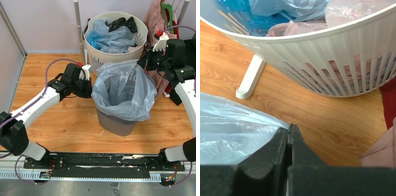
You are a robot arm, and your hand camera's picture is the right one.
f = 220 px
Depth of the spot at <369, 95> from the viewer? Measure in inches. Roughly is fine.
18 inches

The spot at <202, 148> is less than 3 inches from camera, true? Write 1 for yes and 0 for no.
0

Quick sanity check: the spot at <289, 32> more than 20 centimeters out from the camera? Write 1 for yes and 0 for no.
1

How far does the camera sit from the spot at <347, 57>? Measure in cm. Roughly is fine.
22 centimeters

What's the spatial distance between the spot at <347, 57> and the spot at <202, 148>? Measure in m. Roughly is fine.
0.16 meters

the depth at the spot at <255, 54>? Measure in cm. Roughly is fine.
25 centimeters

